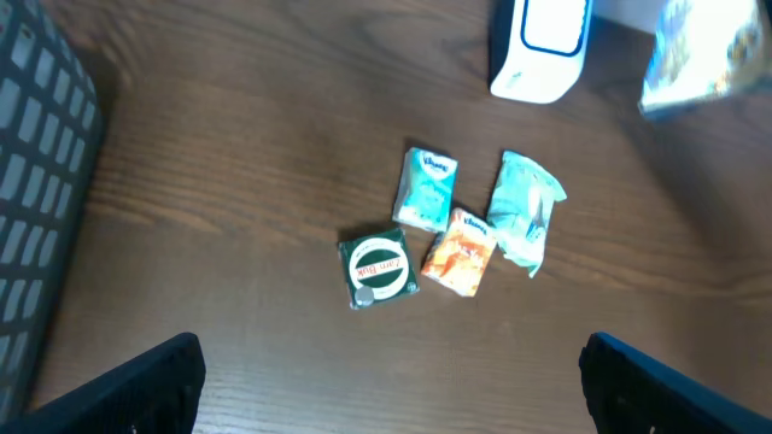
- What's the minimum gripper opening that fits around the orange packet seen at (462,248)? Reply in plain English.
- To grasp the orange packet seen at (462,248), the gripper must open about 5.4cm.
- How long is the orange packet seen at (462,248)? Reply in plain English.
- At full length, the orange packet seen at (462,248) measures close to 7.5cm.
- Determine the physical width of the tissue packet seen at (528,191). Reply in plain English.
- Edge to edge, the tissue packet seen at (528,191) spans 6.0cm.
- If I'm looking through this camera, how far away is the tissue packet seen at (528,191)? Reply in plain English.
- Along the camera's viewing axis, the tissue packet seen at (528,191) is 40.1cm out.
